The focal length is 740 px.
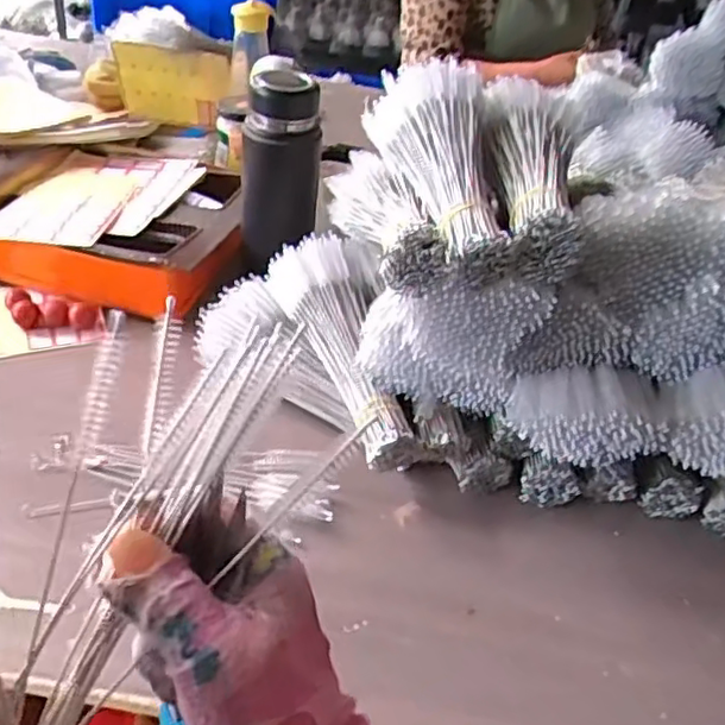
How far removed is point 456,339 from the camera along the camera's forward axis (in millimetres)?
530

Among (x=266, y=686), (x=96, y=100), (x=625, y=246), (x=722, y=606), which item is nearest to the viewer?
(x=266, y=686)

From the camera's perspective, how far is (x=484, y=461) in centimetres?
62.4

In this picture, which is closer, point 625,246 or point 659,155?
point 625,246

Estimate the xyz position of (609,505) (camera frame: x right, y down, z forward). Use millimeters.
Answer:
(213, 124, 638)

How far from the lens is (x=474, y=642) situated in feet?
1.717

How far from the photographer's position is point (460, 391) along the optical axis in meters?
0.604

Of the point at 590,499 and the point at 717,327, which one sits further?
the point at 590,499

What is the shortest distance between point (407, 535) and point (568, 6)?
135.6 centimetres

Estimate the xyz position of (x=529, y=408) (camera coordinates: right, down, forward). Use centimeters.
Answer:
(12.7, 3.5, 56.1)

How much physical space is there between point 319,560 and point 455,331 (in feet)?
0.671

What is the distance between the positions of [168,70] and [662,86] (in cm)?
70.3

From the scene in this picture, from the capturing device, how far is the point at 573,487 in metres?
0.617

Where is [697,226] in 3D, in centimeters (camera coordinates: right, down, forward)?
(23.8, -9.7, 52.6)

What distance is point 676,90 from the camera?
1004 mm

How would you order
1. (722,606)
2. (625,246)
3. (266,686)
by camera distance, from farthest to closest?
(722,606) → (625,246) → (266,686)

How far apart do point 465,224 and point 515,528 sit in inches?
10.66

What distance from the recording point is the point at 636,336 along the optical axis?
1.840 ft

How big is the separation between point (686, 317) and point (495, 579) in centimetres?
24.3

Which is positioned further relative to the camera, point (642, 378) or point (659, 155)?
point (659, 155)

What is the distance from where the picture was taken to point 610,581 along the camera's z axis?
590mm

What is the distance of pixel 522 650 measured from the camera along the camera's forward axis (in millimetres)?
528

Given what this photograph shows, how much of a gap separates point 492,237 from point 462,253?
0.86 inches
